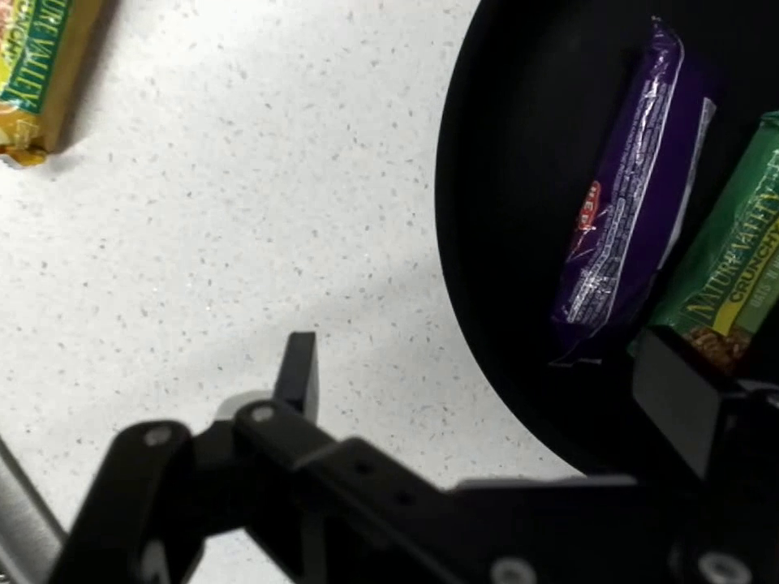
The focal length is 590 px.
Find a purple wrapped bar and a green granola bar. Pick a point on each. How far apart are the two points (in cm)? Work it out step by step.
Purple wrapped bar: at (631, 202), depth: about 24.2 cm
Green granola bar: at (755, 235), depth: about 24.5 cm
Offset in the image plane: about 5.4 cm
Depth offset = 24.5 - 24.2 = 0.3 cm
Distance = sqrt(offset in the image plane^2 + depth offset^2) = sqrt(5.4^2 + 0.3^2) = 5.4 cm
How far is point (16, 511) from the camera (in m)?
0.33
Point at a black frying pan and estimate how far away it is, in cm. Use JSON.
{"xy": [505, 243], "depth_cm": 27.1}
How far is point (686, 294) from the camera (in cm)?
25.8
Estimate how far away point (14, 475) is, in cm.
32.0
